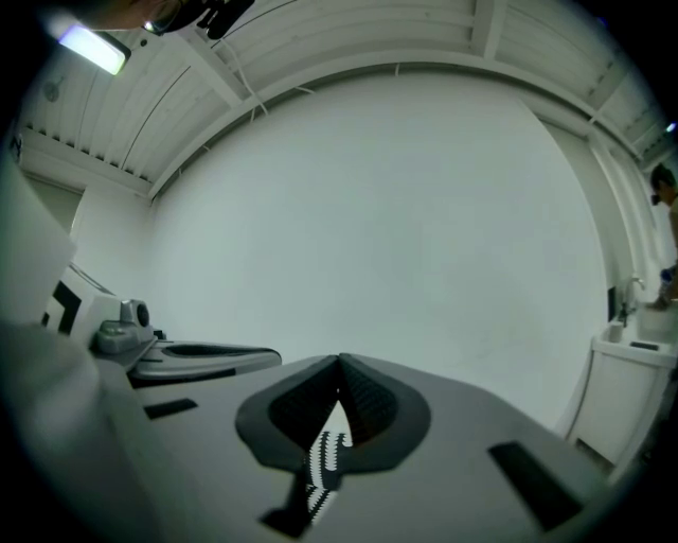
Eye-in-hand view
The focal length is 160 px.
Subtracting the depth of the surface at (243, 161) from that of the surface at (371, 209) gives -21.8 centimeters.
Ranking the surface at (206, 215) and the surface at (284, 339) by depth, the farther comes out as the surface at (206, 215).
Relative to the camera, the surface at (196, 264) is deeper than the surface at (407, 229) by 26.7 centimeters.
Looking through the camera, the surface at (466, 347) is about 42.9 centimeters away.
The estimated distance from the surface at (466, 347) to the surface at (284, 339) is 67.4 centimeters.
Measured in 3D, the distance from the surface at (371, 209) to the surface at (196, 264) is 103.8 centimeters.
